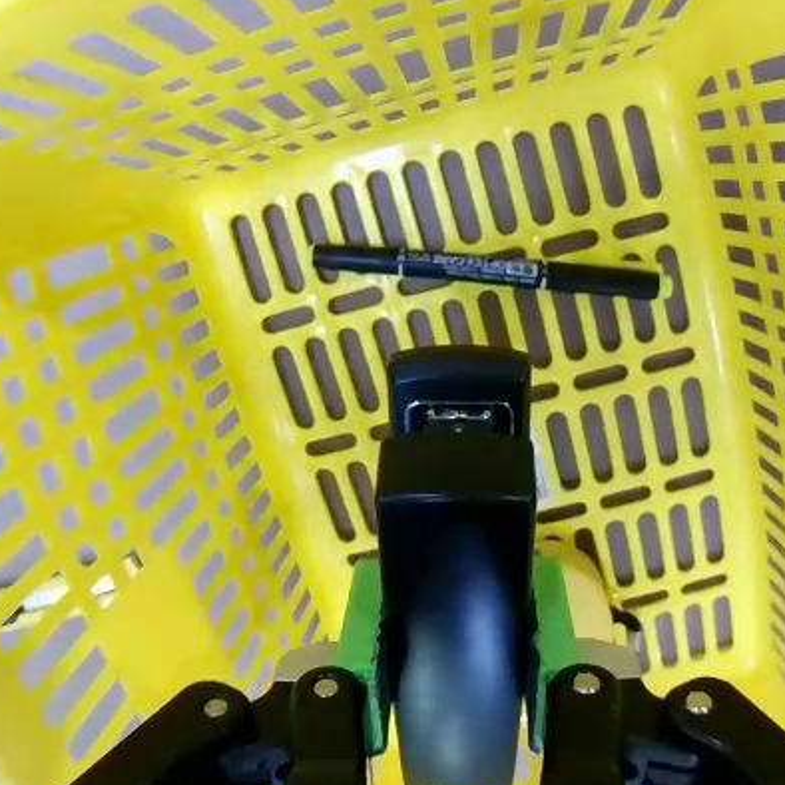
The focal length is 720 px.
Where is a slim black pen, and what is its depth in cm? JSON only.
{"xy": [487, 267], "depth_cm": 25.6}
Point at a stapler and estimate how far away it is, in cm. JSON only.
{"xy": [455, 580], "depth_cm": 11.5}
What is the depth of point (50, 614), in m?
0.153
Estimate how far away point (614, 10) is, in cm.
16.8
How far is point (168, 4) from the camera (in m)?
0.100
